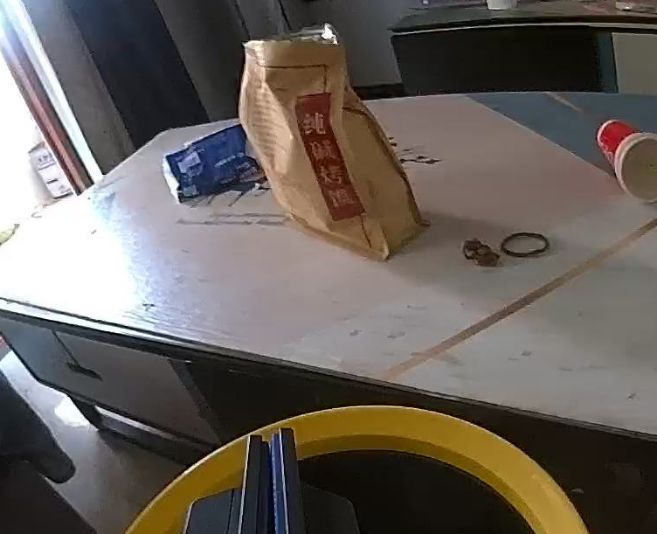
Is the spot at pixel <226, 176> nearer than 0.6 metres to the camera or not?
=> No.
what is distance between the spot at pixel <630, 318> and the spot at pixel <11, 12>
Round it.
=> I'd say 1.9 metres.
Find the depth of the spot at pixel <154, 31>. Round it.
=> Its depth is about 1.8 metres.
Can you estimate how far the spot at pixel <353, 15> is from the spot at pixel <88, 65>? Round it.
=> The distance is about 1.1 metres.
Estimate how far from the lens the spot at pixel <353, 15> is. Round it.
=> I'd estimate 2.1 metres.
